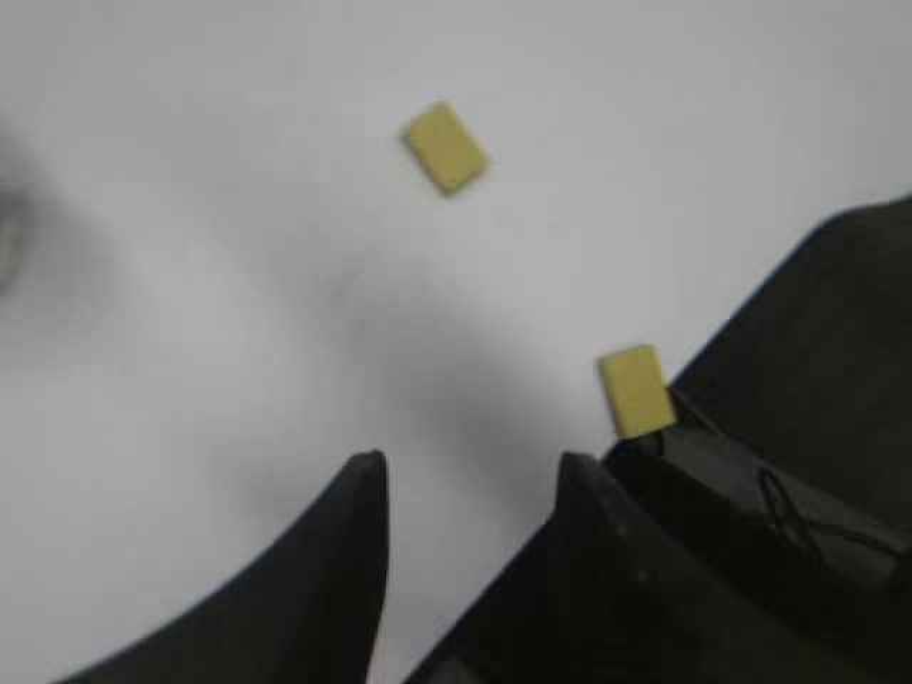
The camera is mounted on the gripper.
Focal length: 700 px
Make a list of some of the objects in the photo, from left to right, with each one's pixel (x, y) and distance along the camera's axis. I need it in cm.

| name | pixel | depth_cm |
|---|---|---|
| yellow rectangular block | [438, 137] | 27.5 |
| yellow rectangular block | [637, 396] | 27.1 |

